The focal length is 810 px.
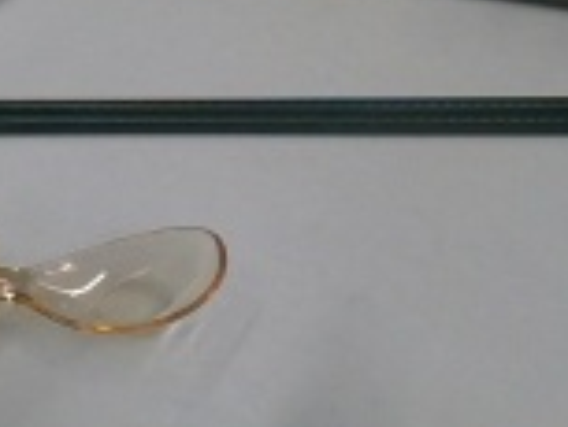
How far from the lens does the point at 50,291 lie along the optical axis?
16.7 cm

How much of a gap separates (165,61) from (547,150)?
0.112m

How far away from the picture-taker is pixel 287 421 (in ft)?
0.535

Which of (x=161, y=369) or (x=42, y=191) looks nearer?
(x=161, y=369)

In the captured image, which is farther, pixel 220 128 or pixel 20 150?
pixel 220 128

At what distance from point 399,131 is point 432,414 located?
0.088 metres

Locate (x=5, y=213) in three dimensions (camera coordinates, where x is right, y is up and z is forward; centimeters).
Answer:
(-6.5, 0.0, 18.2)

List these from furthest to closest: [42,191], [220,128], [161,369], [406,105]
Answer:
[406,105], [220,128], [42,191], [161,369]

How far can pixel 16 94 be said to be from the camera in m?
0.209

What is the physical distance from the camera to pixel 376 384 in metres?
0.174

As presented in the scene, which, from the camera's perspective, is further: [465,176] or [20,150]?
[465,176]

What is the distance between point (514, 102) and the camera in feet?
0.812

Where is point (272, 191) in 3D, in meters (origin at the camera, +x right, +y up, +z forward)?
(-0.003, 0.006, 0.206)

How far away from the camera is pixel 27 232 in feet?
0.588

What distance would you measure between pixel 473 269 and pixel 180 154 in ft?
0.255

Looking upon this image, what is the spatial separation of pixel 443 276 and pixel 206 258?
0.057m

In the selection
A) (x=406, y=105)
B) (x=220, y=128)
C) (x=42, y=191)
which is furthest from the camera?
(x=406, y=105)

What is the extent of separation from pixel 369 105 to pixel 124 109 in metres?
0.070

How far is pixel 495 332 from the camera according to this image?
7.56 inches

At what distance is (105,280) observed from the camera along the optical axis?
17.5cm

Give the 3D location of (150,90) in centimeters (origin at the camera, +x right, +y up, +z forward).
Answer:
(-3.8, 3.4, 22.2)

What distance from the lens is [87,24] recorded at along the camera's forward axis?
9.30 inches

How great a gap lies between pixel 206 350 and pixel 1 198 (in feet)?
0.203
